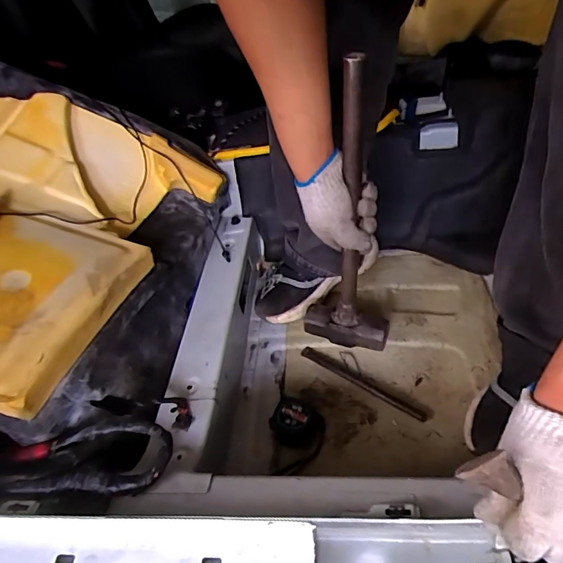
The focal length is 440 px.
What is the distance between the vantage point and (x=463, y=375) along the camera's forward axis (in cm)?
64.1

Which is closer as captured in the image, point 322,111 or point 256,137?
point 322,111

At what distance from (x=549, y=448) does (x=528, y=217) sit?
315mm

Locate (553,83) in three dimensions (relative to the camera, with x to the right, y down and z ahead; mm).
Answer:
(269, -195, 426)

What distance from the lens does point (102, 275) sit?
1.963 feet

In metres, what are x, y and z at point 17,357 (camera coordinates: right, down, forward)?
(-0.303, 0.087, 0.508)

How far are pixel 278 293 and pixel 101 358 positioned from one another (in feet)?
1.024

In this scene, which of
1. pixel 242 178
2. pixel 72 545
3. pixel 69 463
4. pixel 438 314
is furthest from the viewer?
pixel 242 178

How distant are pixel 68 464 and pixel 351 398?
0.387 meters

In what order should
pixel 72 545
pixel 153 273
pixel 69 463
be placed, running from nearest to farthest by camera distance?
pixel 72 545 < pixel 69 463 < pixel 153 273

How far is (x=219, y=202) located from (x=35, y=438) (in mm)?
464

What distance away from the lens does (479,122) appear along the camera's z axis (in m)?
0.755

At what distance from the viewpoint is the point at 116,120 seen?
75.6 centimetres

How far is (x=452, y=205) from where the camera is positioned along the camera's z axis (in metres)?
0.797

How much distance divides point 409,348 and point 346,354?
10.5 centimetres

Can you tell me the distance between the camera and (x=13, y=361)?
502 millimetres

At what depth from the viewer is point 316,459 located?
23.35 inches

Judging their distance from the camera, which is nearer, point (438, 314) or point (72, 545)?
point (72, 545)

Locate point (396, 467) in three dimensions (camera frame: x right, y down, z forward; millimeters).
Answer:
(150, 242, 556)

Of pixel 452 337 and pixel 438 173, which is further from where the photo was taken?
pixel 438 173

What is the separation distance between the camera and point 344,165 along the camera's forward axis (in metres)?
0.526

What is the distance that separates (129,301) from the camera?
24.82 inches

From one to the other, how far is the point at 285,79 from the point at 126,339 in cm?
40.8
